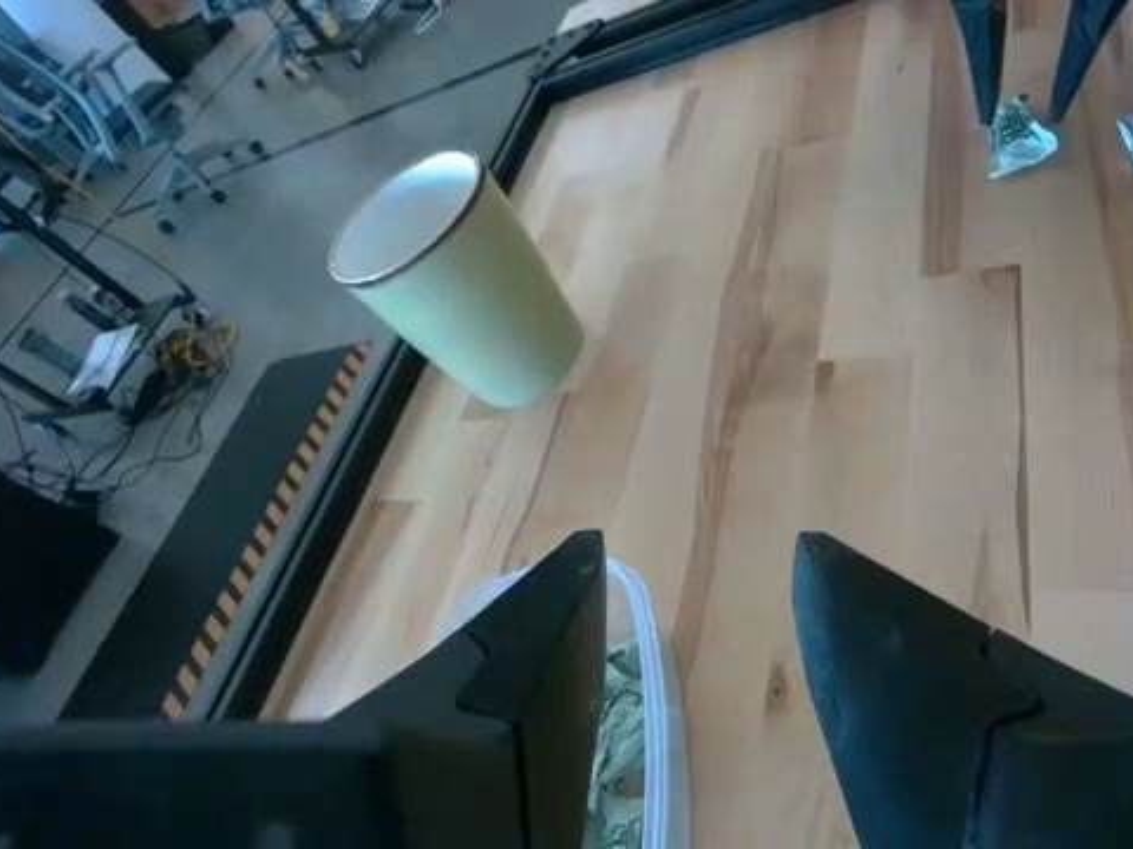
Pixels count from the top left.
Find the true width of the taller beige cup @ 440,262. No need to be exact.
Approximately 83mm.
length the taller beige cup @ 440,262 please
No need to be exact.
Approximately 138mm.
